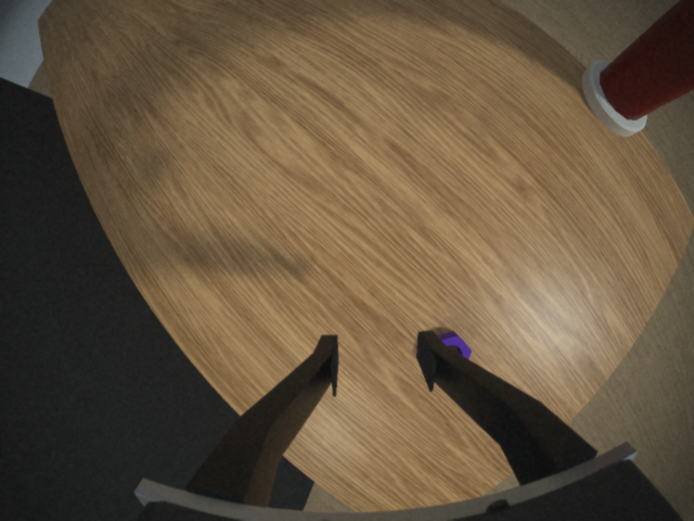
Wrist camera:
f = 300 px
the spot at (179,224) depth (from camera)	28 centimeters
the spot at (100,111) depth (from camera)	31 centimeters
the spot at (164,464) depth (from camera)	38 centimeters
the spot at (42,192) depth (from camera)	53 centimeters
